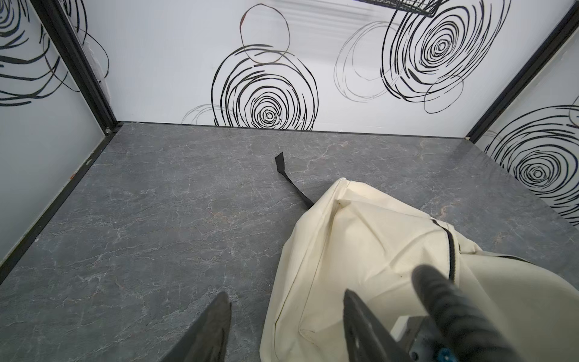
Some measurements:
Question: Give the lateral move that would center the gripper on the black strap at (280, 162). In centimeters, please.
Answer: 1.7cm to the left

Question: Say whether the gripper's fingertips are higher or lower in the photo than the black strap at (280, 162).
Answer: Lower

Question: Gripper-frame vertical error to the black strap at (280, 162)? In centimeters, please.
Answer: 9.8cm down

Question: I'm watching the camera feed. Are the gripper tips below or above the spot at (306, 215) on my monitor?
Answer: Below

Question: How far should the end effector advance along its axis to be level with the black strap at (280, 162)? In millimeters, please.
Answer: Roughly 410mm

